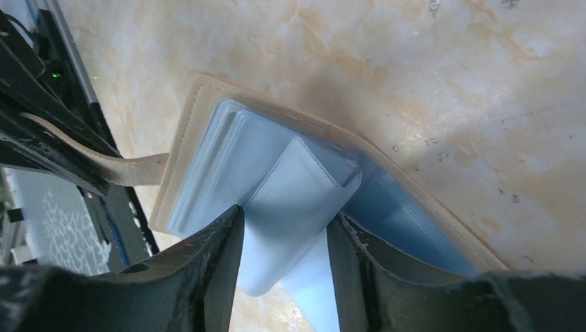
From where the camera stands, is pixel (516, 102) or pixel (403, 219) closer? -> Pixel (516, 102) is closest.
What depth does the camera see pixel (132, 111) at? -> The camera is 278mm from pixel (132, 111).
Distance of pixel (316, 179) from the lens? -> Roughly 114mm.
What distance is pixel (294, 193) from the camera at? -> 121mm.
Could you estimate how far pixel (172, 274) is from the camera? -> I'd say 63mm.
Pixel (451, 202) — depth? -> Roughly 119mm.
